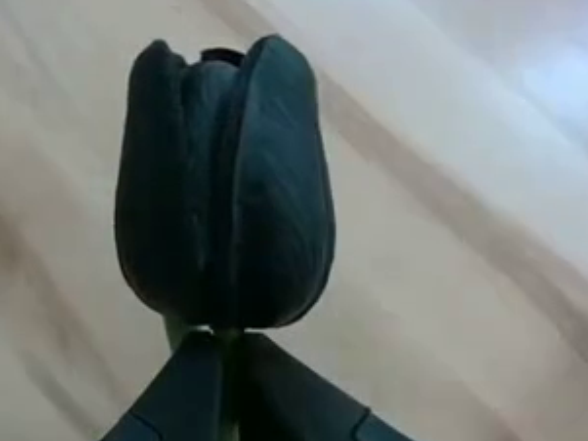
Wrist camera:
Prompt: camera to the point at (x=176, y=438) distance pls
Give it in cm.
Response: 6.6 cm

Prompt: camera to the point at (x=393, y=153) distance pls
Give it in cm.
Response: 21.3 cm

Prompt: camera to the point at (x=77, y=84) distance pls
Give it in cm.
Response: 19.8 cm

Prompt: camera to the point at (x=419, y=77) distance pls
Give it in cm.
Response: 22.6 cm

Prompt: camera to the point at (x=167, y=237) distance pls
Give it in cm.
Response: 9.4 cm

Prompt: camera to the point at (x=0, y=47) distance pls
Give it in cm.
Response: 19.7 cm

